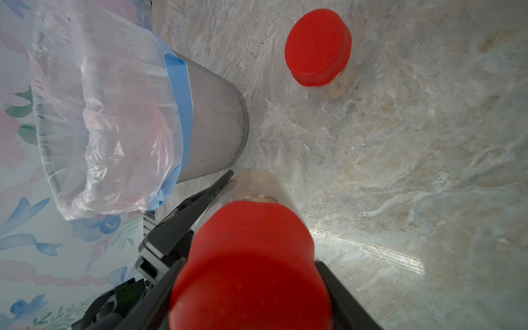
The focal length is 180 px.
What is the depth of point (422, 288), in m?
0.27
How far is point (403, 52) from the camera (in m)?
0.26
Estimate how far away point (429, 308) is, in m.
0.27
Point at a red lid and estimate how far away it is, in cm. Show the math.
Location: (319, 38)
Endpoints: (295, 24), (340, 72)
Span in the image = sqrt((340 - 295)^2 + (72 - 24)^2) = 66 px
Physical span: about 7.2 cm
Depth = focal length * physical span / span in the image = 180 * 7.2 / 66 = 19.6 cm
